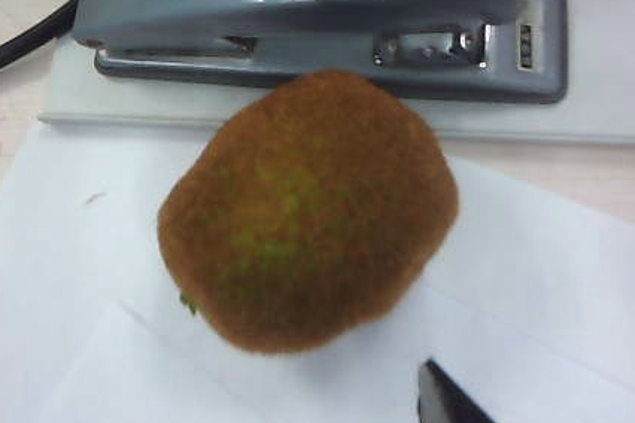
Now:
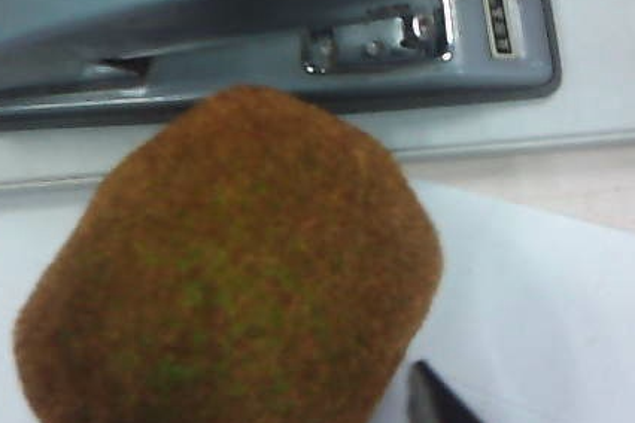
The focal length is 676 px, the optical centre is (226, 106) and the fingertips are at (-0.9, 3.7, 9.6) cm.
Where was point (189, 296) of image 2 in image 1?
[290, 203]
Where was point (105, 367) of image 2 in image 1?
[229, 241]
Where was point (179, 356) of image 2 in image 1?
[279, 240]
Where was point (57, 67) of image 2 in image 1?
[192, 38]
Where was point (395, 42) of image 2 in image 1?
[445, 49]
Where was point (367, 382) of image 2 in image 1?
[398, 276]
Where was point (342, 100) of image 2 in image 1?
[398, 87]
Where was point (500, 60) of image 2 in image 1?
[522, 72]
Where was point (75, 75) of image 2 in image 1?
[201, 44]
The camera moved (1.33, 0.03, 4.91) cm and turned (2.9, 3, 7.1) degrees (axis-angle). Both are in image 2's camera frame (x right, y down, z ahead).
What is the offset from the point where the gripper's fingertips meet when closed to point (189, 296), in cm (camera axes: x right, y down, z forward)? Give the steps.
Same point in image 1: (290, 203)
Lens distortion: small
Without the rotation = (290, 203) rotated by (-2.9, -3, -7.1) degrees = (269, 231)
Shift in x = 269 − 189 = 80 px
Pixels from centre = 269 − 226 = 43 px
Depth = (focal length × move right − pixels from centre × move ahead) ÷ shift = (676 × 1.33 − 43 × 4.91) ÷ 80 = (899.08 − 211.13) ÷ 80 = 687.95 ÷ 80 = 8.6 cm
Right of the camera = (x − centre x) × depth ÷ focal length = (189 − 226) × 8.6 ÷ 676 = -0.5 cm
Down from the camera = (y − centre y) × depth ÷ focal length = (296 − 106) × 8.6 ÷ 676 = 2.4 cm
Offset = (right, down, depth) − fingertips = (-0.5, 2.4, 8.6) − (-0.9, 3.7, 9.6) = (0.4, -1.3, -1.0) cm
Between the fingers? maybe
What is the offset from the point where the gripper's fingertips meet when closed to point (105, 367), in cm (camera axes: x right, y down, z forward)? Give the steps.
Same point in image 1: (229, 241)
Lens distortion: small
Without the rotation = (229, 241) rotated by (-2.9, -3, -7.1) degrees = (213, 278)
Shift in x = 213 − 105 = 108 px
Pixels from centre = 213 − 226 = -13 px
Depth = (focal length × move right − pixels from centre × move ahead) ÷ shift = (676 × 1.33 − (-13) × 4.91) ÷ 108 = (899.08 − (-63.83)) ÷ 108 = 962.91 ÷ 108 = 8.9 cm
Right of the camera = (x − centre x) × depth ÷ focal length = (105 − 226) × 8.9 ÷ 676 = -1.6 cm
Down from the camera = (y − centre y) × depth ÷ focal length = (367 − 106) × 8.9 ÷ 676 = 3.4 cm
Offset = (right, down, depth) − fingertips = (-1.6, 3.4, 8.9) − (-0.9, 3.7, 9.6) = (-0.7, -0.3, -0.7) cm
Between the fingers? yes
